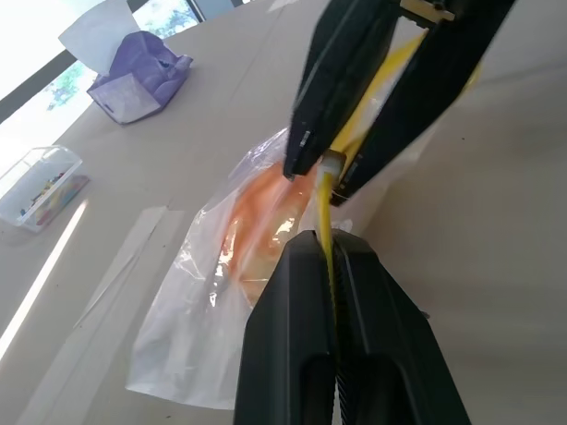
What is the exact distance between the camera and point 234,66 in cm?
46.5

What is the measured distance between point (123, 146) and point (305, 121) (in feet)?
1.39

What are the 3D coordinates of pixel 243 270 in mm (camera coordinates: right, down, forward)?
(-19, 27, 170)

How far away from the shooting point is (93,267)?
303 mm

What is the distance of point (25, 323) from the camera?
29.5 centimetres

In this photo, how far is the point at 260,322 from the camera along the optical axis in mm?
67

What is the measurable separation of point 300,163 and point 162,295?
17.8 centimetres

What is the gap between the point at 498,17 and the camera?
85mm

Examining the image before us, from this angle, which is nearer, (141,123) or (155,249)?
(155,249)

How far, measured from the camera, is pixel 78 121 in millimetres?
638

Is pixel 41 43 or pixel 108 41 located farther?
pixel 41 43

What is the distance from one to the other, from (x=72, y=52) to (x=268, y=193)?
39.8 cm

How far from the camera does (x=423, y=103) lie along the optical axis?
0.290 ft

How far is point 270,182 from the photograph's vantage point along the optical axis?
0.17 metres

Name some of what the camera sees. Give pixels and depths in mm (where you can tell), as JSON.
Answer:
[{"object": "clear plastic bag", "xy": [199, 331]}, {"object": "yellow strip", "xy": [322, 231], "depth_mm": 93}, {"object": "orange snack", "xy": [260, 231], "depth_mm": 165}]

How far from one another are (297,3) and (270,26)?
57 millimetres

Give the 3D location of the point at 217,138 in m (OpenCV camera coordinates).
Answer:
(-0.063, -0.071, 0.350)
